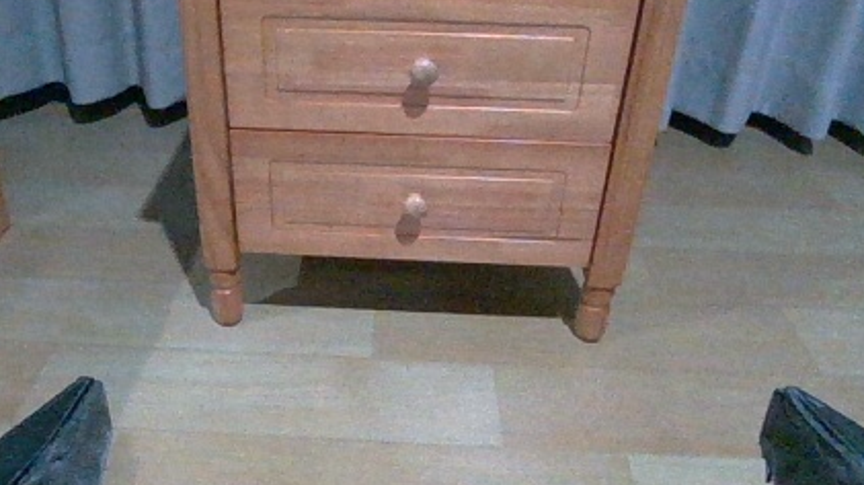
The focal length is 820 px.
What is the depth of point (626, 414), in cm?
82.2
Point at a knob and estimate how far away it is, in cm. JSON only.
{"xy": [425, 70], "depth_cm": 73.0}
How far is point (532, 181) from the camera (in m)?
0.777
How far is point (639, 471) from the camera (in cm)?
75.2
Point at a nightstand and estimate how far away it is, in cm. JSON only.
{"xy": [429, 19], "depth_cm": 71.3}
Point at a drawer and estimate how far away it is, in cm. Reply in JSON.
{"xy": [321, 54], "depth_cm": 73.5}
